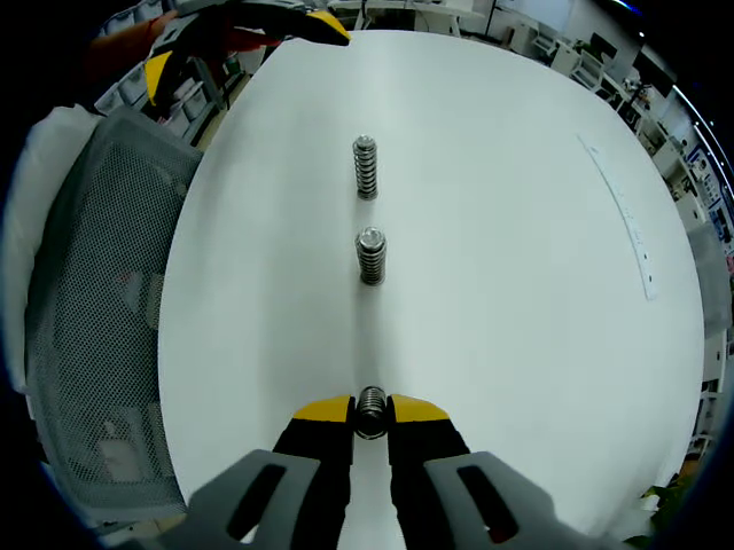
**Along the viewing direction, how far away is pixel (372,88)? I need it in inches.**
Around 9.8 inches.

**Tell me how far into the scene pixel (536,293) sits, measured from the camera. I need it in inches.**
It's 6.5 inches away.

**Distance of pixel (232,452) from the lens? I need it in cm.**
About 13.1 centimeters from the camera.

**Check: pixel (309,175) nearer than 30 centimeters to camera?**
yes

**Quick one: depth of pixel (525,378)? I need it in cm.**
14.5 centimeters, roughly.

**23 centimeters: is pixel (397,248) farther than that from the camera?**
no

